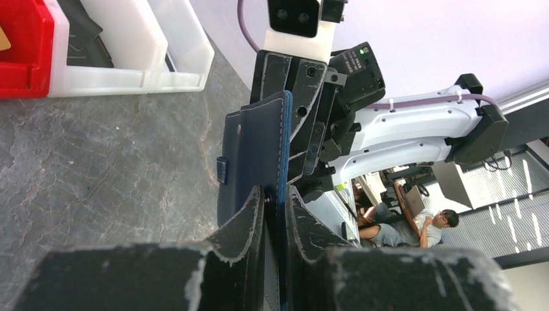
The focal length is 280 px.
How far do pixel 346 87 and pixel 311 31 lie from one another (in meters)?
0.095

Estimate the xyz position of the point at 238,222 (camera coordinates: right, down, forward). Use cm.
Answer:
(-1.4, 2.2, 9.5)

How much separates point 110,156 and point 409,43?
0.650 m

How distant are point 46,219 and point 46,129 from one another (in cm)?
8.7

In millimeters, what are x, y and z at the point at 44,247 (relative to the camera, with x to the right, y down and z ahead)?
(-190, 74, 225)

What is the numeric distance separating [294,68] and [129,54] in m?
0.232

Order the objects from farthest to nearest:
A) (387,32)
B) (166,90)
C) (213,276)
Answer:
(387,32) → (166,90) → (213,276)

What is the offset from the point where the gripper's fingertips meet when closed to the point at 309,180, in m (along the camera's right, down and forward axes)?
(0.051, 0.020, 0.306)

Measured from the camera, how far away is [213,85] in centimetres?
56.5

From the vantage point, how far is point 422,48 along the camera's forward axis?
0.648 meters

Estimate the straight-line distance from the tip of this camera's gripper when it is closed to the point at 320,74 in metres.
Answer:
0.116

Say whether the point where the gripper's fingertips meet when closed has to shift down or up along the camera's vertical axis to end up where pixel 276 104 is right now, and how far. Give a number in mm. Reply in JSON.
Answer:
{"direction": "up", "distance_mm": 43}

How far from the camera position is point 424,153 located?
446 millimetres

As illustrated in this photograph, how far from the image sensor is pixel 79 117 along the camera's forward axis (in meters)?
0.293

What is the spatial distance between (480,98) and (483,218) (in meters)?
5.161

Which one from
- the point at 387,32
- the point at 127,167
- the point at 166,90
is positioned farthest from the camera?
the point at 387,32

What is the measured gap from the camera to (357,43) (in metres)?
0.650

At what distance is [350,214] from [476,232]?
14.647ft

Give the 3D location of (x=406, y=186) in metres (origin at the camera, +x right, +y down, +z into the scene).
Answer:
(1.608, 0.376, 3.506)

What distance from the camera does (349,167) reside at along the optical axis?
461mm

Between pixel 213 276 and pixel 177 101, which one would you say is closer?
pixel 213 276

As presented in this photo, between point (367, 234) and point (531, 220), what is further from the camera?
point (531, 220)

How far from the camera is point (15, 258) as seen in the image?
20.8 cm

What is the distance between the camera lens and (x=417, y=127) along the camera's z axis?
1.284 ft

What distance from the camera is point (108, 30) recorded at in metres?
0.339

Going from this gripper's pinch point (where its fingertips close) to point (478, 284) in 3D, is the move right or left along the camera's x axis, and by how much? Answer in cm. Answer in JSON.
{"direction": "right", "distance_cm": 2.5}

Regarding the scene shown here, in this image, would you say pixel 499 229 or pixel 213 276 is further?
pixel 499 229
